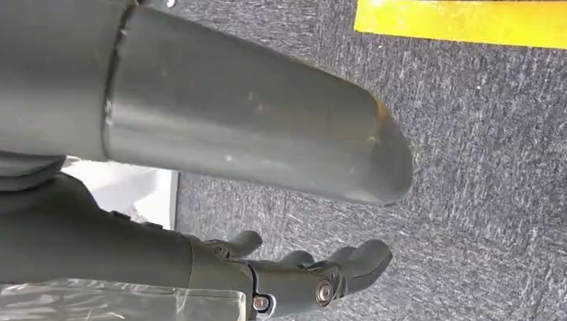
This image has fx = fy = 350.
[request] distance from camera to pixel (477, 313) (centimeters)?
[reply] The camera is 60.1 cm from pixel (477, 313).
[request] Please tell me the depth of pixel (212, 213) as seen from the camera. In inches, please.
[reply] Close to 44.8 in.
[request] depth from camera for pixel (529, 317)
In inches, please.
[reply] Pixel (529, 317) sits about 21.5 in away.
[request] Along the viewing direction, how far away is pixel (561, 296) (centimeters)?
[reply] It's roughly 51.4 cm from the lens.
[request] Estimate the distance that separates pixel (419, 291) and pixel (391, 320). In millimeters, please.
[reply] I get 104 mm.
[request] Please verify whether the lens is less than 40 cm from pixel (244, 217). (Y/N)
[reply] N.
